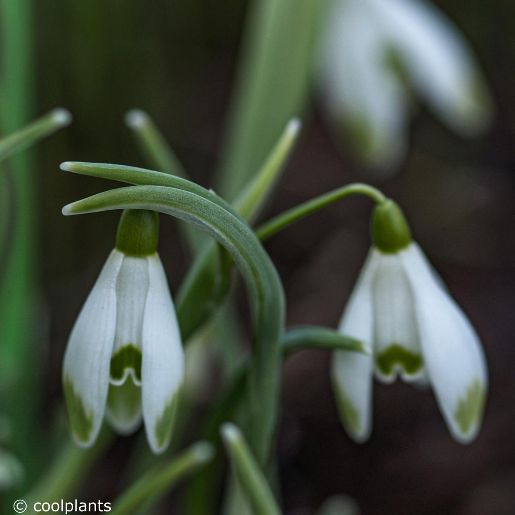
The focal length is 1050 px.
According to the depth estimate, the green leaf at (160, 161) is 16 cm from the camera.
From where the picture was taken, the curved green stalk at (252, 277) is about 13 cm away.
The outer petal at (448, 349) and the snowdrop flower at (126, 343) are 4 cm apart.
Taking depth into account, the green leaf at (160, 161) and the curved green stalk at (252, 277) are 4 cm apart.
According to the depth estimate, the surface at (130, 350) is 12 cm from the camera.
